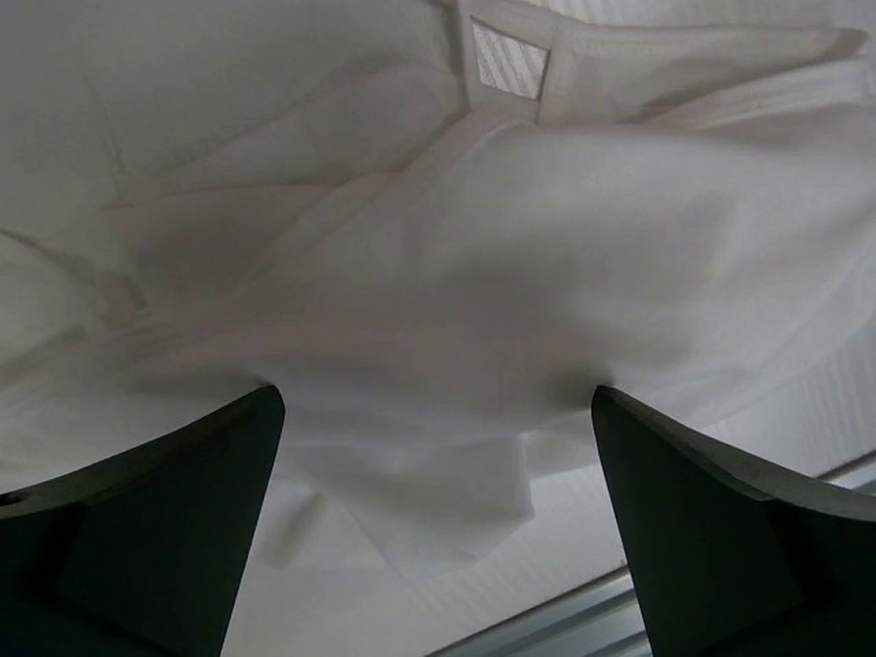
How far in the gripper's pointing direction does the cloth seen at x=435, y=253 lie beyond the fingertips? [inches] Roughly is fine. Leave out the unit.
1

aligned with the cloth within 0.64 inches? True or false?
false

